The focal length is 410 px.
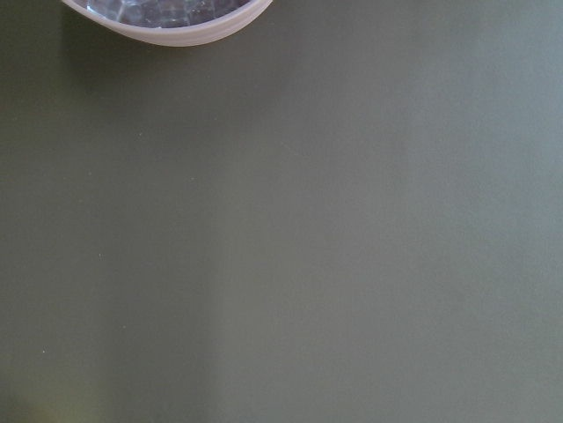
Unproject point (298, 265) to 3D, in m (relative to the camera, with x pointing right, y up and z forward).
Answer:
(0.014, -0.048, 0.349)

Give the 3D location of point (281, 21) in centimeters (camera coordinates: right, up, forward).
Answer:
(-0.1, 16.0, 34.6)

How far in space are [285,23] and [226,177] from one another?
14.0 cm

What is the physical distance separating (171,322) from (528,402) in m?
0.319

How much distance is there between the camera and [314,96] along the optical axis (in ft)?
1.139

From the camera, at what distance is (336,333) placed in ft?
1.149

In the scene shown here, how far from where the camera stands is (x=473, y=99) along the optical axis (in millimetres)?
351

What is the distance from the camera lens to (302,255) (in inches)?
13.73

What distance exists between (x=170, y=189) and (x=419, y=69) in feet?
0.775

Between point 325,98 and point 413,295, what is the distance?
185mm

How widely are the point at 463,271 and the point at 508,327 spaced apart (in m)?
0.064

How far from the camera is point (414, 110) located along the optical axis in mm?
349

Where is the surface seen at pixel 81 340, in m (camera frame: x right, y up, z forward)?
(-0.171, -0.111, 0.345)

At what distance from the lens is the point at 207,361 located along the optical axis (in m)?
0.348

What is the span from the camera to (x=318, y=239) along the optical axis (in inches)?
13.74

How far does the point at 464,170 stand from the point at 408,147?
53 mm

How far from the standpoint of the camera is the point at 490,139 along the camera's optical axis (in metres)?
0.352

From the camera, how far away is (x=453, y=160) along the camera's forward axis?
1.151ft
